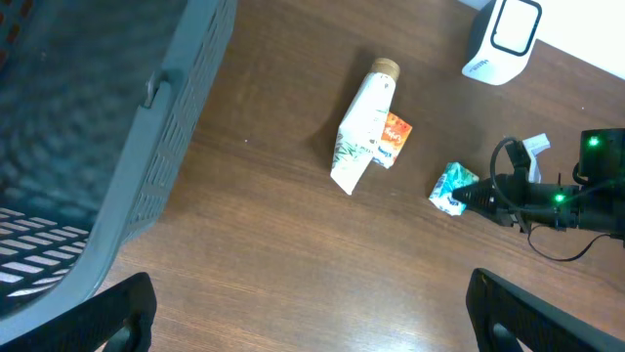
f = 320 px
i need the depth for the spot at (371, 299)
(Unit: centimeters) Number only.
47.9
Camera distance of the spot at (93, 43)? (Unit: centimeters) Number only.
43.4
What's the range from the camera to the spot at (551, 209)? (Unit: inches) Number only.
15.9
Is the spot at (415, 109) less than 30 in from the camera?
yes
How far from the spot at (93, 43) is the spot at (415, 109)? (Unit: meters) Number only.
0.495
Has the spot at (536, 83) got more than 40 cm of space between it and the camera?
yes
